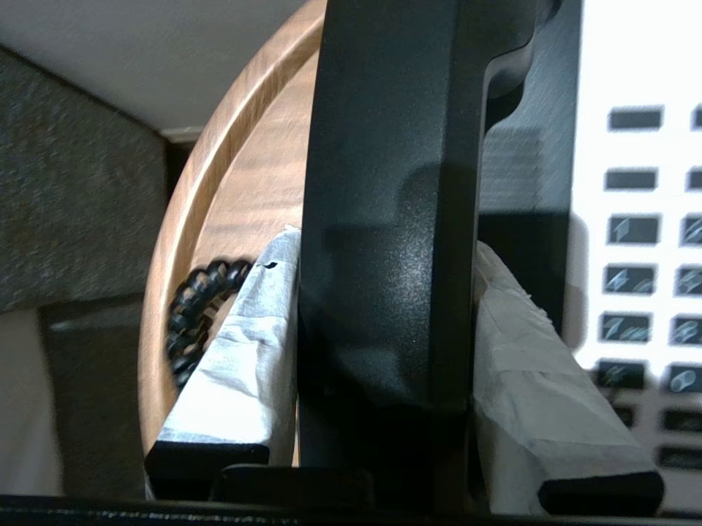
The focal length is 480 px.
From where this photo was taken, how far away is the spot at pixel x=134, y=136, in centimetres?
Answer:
65.2 cm
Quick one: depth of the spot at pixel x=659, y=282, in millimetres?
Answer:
146 mm
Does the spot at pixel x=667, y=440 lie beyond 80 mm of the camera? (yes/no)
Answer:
Yes
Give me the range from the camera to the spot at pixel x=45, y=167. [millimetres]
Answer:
486 mm
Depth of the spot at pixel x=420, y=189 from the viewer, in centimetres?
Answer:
9.8 cm
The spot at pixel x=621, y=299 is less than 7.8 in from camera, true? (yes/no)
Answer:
Yes
